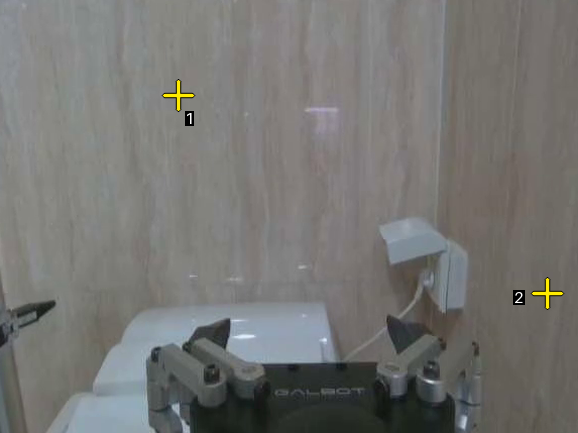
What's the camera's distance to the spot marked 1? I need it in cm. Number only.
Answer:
74.0
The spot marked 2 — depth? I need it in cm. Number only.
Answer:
42.3
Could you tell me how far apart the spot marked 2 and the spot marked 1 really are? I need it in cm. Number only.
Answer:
73.0
